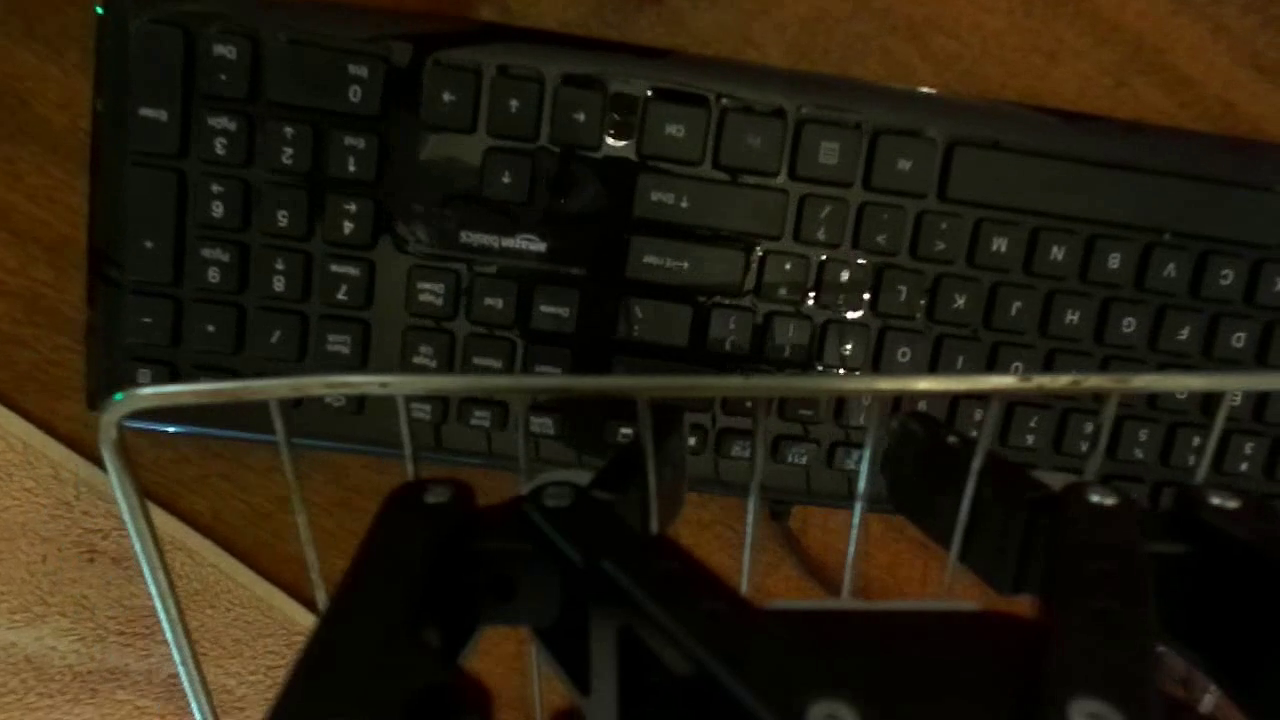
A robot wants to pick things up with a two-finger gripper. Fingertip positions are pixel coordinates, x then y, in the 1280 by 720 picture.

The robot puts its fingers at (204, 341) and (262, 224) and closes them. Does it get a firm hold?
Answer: No

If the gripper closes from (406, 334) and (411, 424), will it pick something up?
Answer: Yes

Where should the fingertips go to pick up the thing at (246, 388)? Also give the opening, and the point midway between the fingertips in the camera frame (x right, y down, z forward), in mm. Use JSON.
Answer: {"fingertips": [[416, 327], [428, 439]], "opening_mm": 36, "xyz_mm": [-69, 7, 230]}

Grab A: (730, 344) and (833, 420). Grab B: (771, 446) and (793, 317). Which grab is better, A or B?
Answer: B

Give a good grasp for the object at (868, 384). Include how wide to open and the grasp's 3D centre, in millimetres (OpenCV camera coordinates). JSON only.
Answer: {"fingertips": [[795, 427], [800, 338]], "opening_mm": 29, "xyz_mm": [50, 7, 235]}

